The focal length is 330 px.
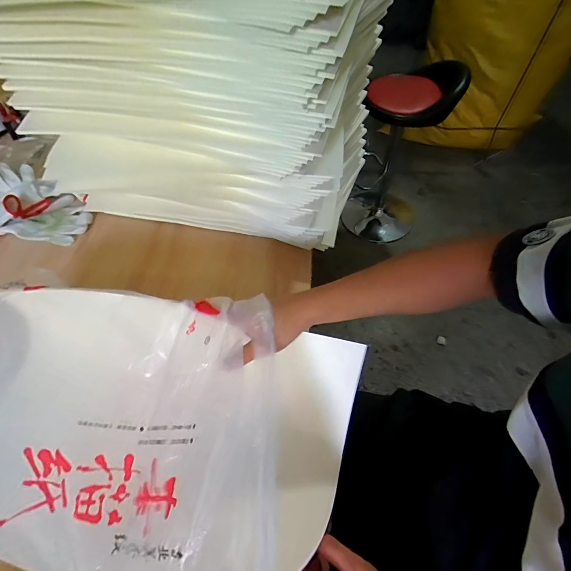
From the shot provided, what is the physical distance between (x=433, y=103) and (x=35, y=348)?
1404mm

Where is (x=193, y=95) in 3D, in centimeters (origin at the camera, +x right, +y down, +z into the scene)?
(-12.5, -25.6, 44.5)

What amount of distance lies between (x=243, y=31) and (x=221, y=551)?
20.03 inches

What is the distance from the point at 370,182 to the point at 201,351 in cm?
179.8

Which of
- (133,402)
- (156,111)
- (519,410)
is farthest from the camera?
(156,111)

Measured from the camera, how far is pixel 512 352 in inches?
53.87

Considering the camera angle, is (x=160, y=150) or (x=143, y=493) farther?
(x=160, y=150)

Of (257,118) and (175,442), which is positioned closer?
(175,442)

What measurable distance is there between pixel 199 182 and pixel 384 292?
360 millimetres

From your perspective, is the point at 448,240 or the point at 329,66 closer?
the point at 329,66

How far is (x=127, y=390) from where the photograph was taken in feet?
1.356

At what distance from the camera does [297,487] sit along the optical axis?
0.418m

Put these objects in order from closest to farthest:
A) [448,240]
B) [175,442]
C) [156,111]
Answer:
[175,442], [156,111], [448,240]

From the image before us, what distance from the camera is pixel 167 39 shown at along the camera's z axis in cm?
39.4

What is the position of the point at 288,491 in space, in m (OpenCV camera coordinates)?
(0.004, 0.260, 0.415)

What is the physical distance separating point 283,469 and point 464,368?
3.840ft

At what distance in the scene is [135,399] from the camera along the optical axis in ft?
1.339

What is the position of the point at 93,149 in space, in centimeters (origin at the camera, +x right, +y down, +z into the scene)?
(-31.6, -22.4, 54.2)

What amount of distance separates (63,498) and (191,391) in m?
0.181

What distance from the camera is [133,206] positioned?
66.1 cm

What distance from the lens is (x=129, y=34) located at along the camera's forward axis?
0.403 metres

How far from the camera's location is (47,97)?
19.77 inches

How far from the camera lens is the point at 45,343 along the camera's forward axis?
45.6cm
